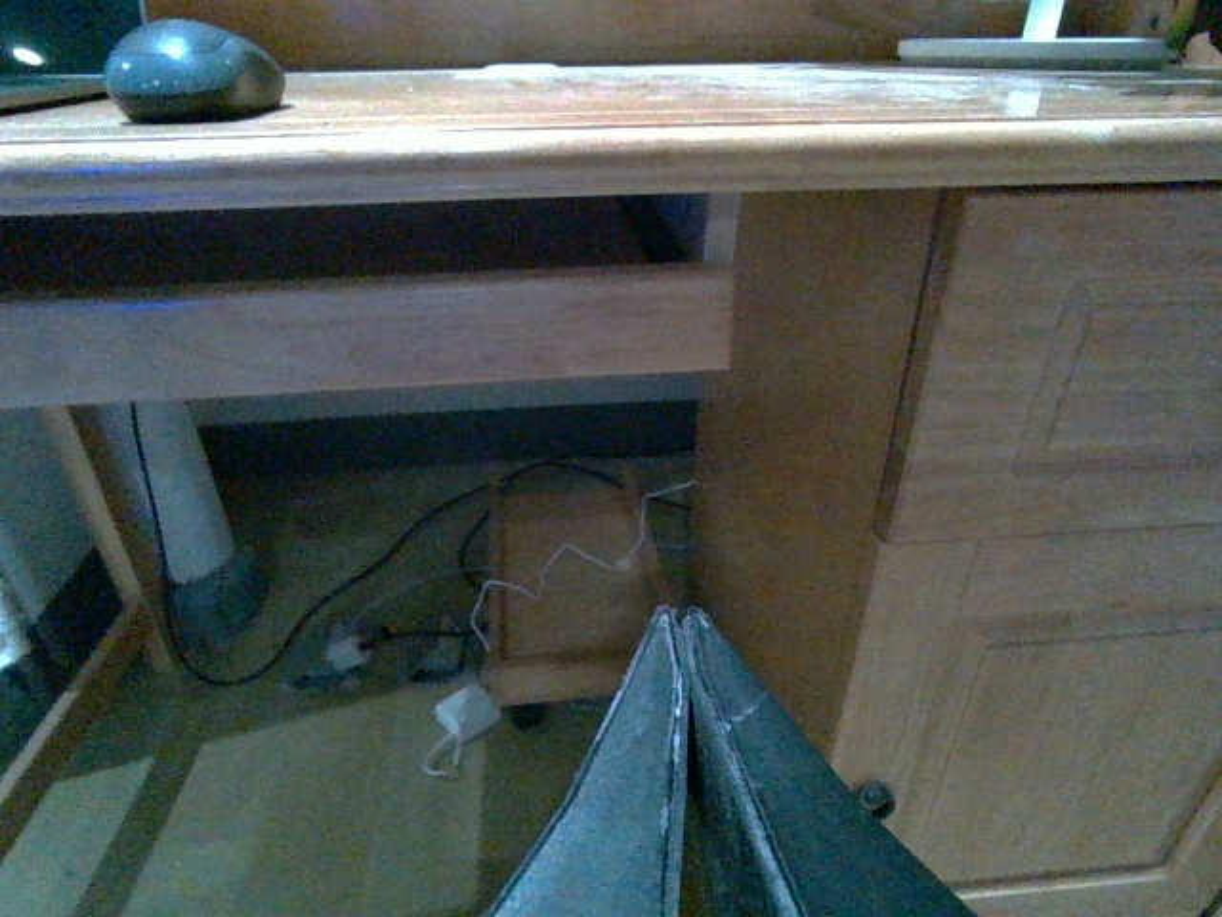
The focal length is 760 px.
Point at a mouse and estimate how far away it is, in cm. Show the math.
Location: (193, 71)
Edge pixels: (103, 74), (277, 64)
Apparent size = sqrt((277 - 103)^2 + (74 - 64)^2) = 174 px
Actual size ≈ 7.7 cm
Depth = focal length * actual size / apparent size = 760 * 7.7 / 174 = 33.6 cm
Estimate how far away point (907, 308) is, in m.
0.392
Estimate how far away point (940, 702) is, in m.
0.530
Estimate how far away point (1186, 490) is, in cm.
43.8
